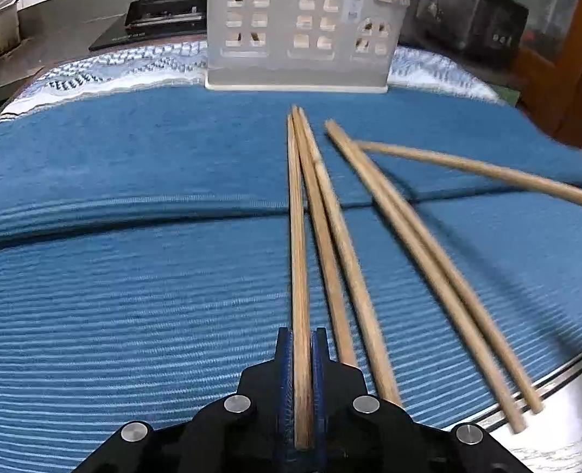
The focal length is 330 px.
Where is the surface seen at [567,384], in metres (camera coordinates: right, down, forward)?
(0.158, 0.083, 0.128)

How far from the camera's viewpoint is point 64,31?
2.221ft

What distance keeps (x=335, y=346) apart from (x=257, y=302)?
42mm

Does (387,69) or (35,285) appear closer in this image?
(35,285)

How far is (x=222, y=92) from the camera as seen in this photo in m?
0.29

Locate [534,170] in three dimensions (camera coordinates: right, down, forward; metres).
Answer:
(0.227, -0.066, 0.250)

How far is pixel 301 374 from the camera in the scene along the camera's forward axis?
0.12 metres

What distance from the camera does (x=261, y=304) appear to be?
0.504 ft

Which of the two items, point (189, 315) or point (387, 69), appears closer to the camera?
point (189, 315)

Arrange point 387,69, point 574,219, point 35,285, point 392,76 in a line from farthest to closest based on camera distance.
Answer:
point 392,76 > point 387,69 > point 574,219 > point 35,285

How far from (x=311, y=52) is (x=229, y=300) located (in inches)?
9.60

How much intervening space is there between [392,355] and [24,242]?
0.725 ft

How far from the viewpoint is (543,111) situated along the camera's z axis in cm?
73.1

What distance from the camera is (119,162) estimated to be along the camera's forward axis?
8.02 inches

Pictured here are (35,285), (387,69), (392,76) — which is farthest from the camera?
(392,76)

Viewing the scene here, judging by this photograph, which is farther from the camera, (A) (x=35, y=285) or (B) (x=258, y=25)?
(B) (x=258, y=25)

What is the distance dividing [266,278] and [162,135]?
0.15 metres

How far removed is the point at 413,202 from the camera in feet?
0.71

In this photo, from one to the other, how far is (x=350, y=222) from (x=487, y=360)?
109 mm

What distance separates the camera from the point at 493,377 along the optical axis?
0.13m

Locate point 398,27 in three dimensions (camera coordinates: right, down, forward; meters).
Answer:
(0.105, -0.212, 0.277)

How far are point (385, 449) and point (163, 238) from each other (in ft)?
0.50

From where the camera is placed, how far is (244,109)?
0.27 metres
